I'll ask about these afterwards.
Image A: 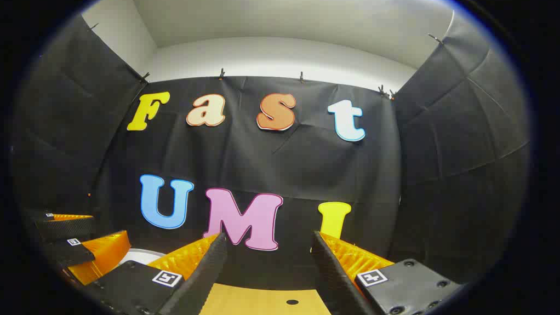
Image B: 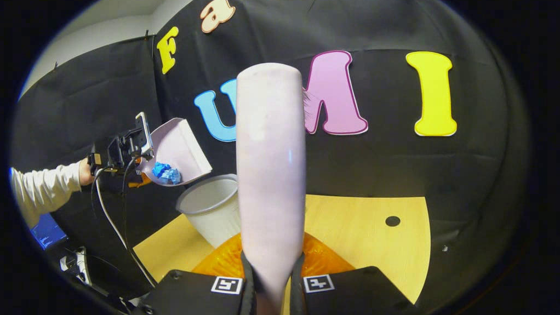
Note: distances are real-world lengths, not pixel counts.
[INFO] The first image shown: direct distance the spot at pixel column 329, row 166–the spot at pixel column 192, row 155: 646 mm
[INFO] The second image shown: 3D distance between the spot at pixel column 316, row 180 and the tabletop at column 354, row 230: 295 mm
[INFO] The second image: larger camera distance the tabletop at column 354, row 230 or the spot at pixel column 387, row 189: the spot at pixel column 387, row 189
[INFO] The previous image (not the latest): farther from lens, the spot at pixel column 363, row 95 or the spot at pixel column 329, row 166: the spot at pixel column 363, row 95
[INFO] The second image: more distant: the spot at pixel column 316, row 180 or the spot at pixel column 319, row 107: the spot at pixel column 316, row 180
